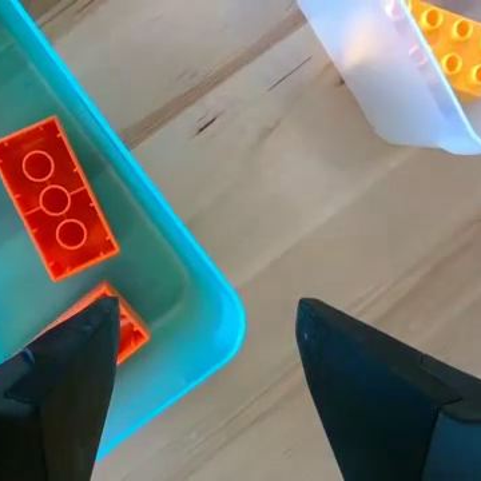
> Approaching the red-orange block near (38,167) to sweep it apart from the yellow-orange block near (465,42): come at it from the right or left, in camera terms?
right
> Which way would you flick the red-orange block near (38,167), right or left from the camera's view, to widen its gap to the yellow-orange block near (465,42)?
left
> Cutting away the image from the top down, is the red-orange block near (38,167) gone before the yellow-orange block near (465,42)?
no
